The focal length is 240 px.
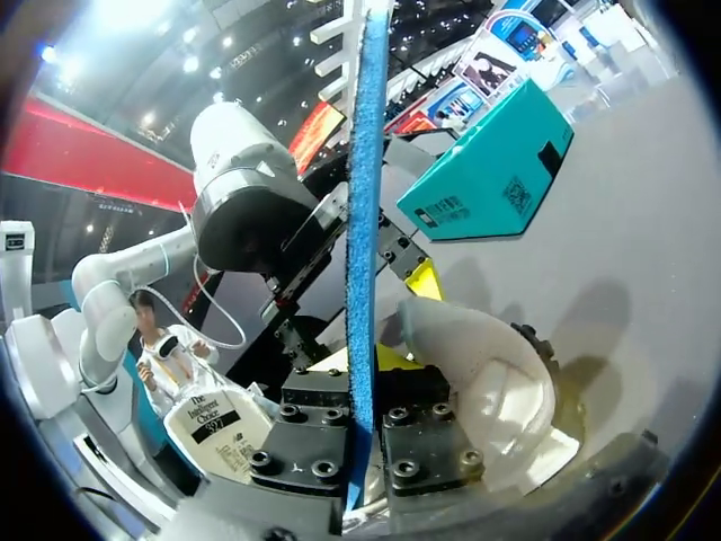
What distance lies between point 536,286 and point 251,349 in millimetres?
2802

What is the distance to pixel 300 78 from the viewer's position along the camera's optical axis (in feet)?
16.374

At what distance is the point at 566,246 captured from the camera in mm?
180

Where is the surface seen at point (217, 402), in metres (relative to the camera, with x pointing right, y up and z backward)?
(-0.092, -0.089, -0.108)

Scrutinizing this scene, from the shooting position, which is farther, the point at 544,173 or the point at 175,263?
the point at 175,263

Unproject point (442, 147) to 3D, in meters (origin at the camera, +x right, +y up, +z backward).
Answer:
(0.951, 1.399, -2.634)

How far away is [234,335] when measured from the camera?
235.3cm

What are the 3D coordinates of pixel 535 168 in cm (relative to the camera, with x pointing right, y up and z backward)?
(25.2, 13.5, -26.9)

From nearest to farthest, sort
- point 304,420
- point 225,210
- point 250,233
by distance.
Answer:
point 304,420 → point 225,210 → point 250,233

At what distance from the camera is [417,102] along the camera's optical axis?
6.308 m

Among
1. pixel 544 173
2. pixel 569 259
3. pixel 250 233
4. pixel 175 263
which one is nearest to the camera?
pixel 250 233

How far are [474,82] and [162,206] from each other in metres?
9.025

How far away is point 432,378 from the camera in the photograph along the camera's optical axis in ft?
0.253

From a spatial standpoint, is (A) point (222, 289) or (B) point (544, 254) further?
(A) point (222, 289)

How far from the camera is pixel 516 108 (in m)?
0.263

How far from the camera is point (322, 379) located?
0.259 feet

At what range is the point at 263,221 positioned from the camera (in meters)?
0.140

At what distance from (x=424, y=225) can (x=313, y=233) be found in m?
0.448

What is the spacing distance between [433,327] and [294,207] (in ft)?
0.375

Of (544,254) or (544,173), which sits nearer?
(544,254)

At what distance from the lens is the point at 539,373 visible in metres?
0.068

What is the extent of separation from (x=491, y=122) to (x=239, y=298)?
2786mm

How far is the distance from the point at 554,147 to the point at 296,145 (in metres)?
6.963
